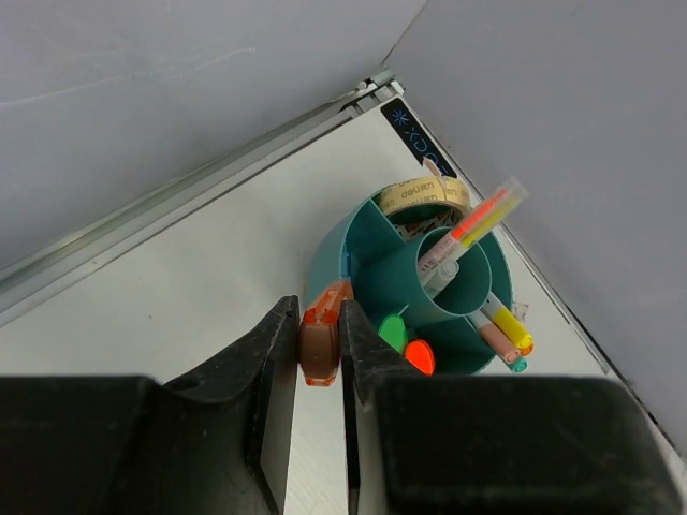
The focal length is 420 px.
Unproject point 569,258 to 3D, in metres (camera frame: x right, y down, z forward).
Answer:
(0.263, -0.004, 0.471)

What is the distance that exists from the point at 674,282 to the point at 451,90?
0.291 m

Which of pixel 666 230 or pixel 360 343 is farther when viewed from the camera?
pixel 666 230

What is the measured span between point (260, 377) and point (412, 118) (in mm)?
433

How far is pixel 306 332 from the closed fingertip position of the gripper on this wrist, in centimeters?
1.1

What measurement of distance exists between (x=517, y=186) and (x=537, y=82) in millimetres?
186

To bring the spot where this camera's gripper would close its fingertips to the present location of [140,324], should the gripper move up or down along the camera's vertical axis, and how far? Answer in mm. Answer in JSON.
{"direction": "down", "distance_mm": 29}

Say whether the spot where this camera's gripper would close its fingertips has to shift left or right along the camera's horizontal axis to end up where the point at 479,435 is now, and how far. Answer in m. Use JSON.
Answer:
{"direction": "right", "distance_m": 0.016}

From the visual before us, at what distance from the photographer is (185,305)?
0.321 m

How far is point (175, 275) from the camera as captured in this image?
324 millimetres

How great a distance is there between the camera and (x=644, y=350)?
0.471 metres

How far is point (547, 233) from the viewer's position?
1.542 feet

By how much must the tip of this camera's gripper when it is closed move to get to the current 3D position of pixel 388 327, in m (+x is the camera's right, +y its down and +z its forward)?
(0.037, 0.023, 0.105)

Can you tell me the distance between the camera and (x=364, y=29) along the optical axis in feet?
1.189

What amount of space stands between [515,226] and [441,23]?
0.237 meters

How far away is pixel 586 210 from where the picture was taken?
42.2 centimetres

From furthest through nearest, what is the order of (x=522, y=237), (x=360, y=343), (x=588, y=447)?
(x=522, y=237) → (x=360, y=343) → (x=588, y=447)

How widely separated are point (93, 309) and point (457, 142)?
0.400 metres

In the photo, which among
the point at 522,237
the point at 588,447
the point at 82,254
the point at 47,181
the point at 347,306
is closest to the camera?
the point at 588,447

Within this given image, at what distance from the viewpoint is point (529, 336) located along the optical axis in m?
0.281

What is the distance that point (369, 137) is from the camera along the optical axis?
0.432m

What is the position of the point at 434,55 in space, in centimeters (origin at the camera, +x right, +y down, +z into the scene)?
(10.2, -21.4, 43.4)

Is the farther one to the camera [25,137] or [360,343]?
[25,137]

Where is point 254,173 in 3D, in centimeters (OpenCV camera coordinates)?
(-7.2, -7.9, 37.5)

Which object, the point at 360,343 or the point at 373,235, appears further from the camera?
the point at 373,235

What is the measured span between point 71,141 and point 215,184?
0.491 ft

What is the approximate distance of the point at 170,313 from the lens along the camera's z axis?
0.316 m
